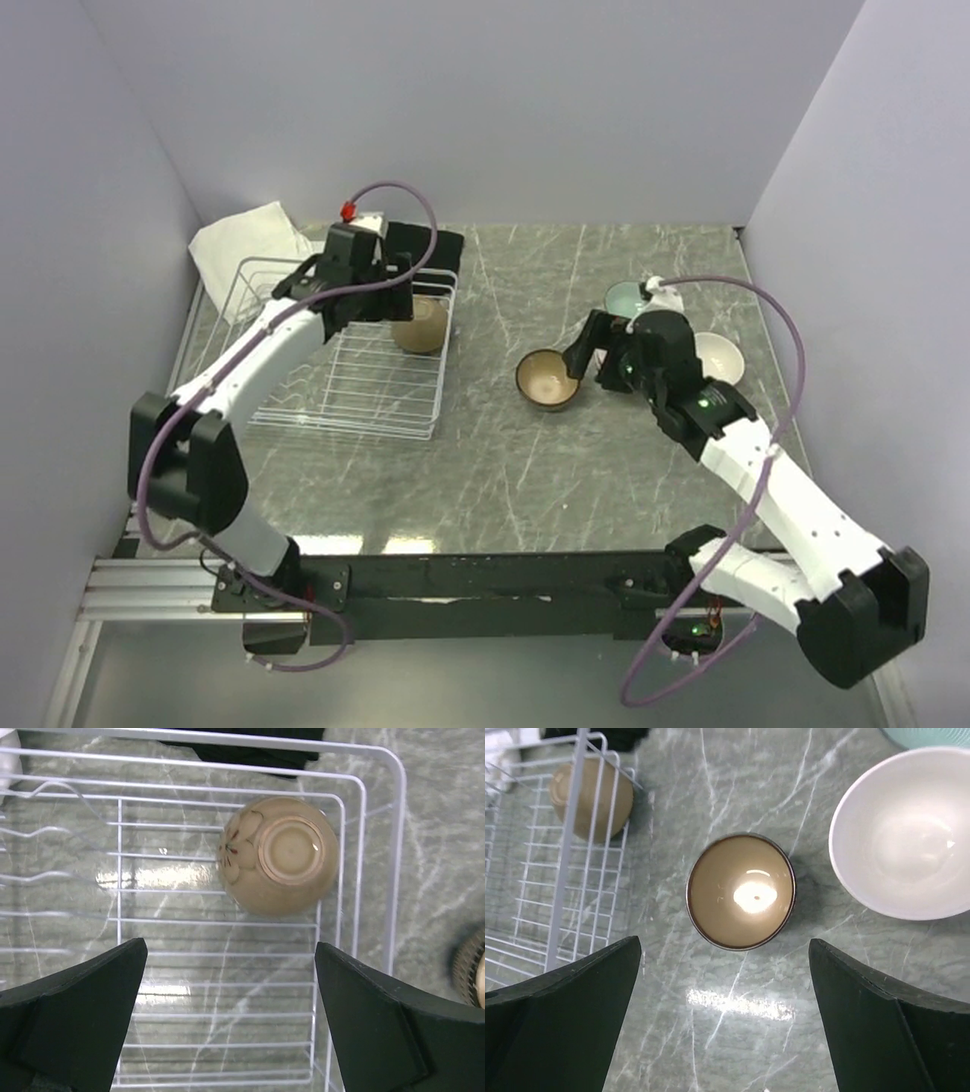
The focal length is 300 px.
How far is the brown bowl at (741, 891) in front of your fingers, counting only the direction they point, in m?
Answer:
0.152m
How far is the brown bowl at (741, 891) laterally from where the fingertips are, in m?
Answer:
right 0.013m
